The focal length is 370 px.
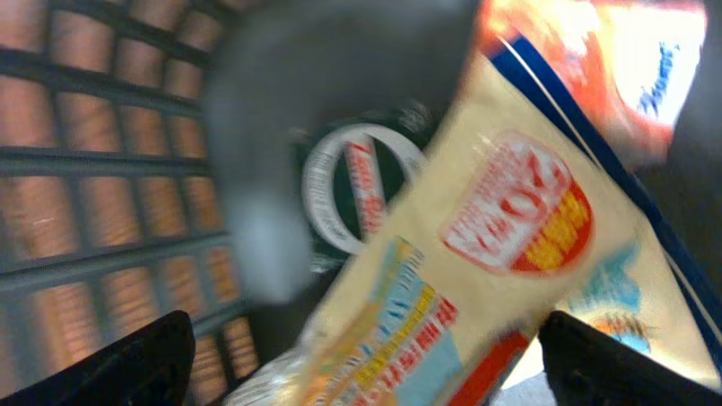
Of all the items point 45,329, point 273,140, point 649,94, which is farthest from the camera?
point 273,140

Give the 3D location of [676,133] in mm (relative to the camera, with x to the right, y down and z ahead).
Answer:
(123, -28, 142)

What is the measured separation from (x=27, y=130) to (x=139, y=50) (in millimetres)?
61

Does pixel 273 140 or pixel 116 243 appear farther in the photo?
pixel 273 140

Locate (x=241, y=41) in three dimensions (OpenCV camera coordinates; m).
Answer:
(-0.065, -0.087, 0.193)

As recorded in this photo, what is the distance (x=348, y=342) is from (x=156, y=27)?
0.519 ft

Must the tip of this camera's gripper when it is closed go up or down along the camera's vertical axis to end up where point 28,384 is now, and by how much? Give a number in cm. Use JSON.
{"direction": "down", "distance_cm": 1.7}

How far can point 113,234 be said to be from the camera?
0.136 m

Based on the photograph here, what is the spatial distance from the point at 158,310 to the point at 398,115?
13.4 centimetres

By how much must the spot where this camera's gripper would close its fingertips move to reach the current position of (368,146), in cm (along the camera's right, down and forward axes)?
(0.3, -6.0, 6.9)

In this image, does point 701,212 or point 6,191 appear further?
point 701,212

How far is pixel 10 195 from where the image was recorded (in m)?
0.111

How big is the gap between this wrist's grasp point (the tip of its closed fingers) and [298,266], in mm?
106

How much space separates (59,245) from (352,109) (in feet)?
0.423

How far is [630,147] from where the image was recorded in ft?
0.446

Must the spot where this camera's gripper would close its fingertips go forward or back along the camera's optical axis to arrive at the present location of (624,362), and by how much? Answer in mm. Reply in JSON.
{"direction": "back", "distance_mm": 27}

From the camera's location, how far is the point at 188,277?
6.36 inches

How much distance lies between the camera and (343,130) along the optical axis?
0.167 metres

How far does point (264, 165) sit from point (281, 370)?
4.07 inches

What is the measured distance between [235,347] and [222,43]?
15.5cm

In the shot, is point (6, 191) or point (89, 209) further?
point (89, 209)

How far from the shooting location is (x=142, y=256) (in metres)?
0.144

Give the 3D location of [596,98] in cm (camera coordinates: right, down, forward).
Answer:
(8.5, -3.9, 13.3)

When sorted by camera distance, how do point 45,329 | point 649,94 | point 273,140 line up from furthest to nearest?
point 273,140, point 649,94, point 45,329

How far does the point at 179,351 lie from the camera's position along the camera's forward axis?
3.58 inches

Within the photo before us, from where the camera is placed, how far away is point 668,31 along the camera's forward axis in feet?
0.417

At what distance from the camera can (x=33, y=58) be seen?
0.124 metres
